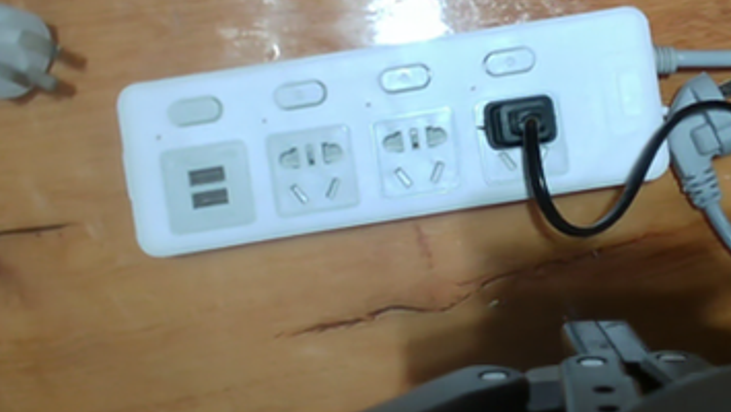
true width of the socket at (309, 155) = 1.3 in
